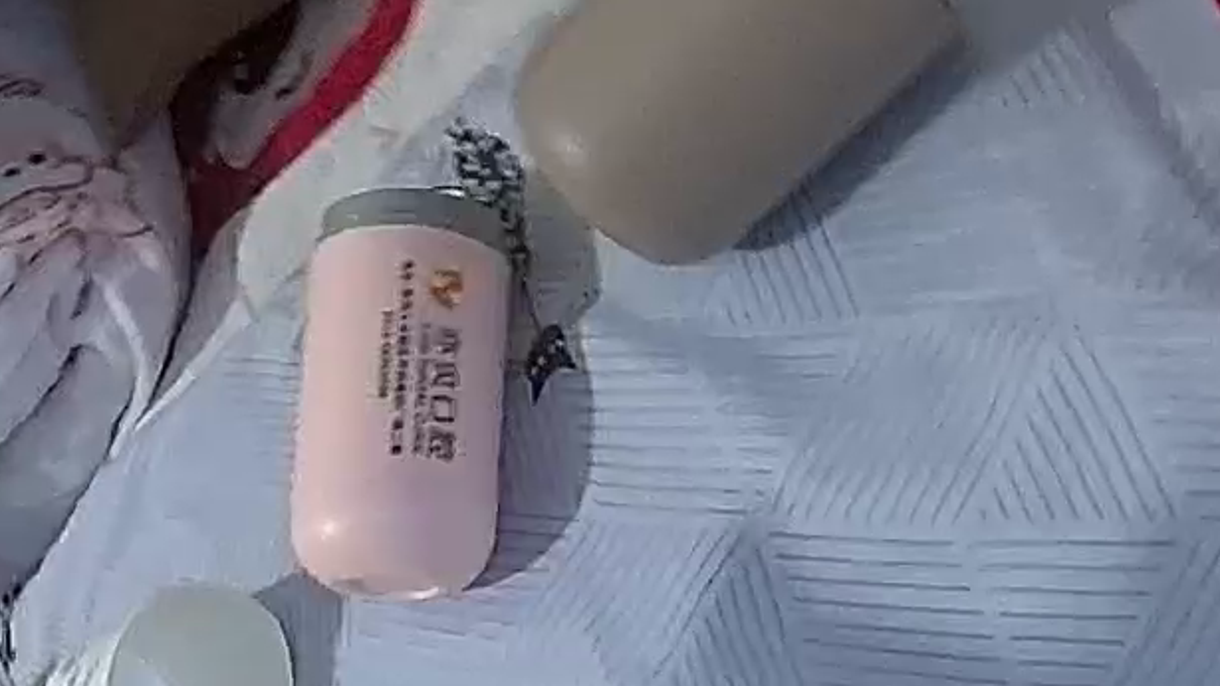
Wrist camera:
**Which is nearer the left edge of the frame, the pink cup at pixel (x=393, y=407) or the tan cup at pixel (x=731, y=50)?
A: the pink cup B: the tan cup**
A

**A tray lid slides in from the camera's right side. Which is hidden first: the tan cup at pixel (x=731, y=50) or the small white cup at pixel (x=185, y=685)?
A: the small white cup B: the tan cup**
B

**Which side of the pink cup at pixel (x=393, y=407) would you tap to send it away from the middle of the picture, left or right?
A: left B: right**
B

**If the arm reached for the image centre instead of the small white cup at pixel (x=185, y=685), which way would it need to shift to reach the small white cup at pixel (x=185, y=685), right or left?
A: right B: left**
B

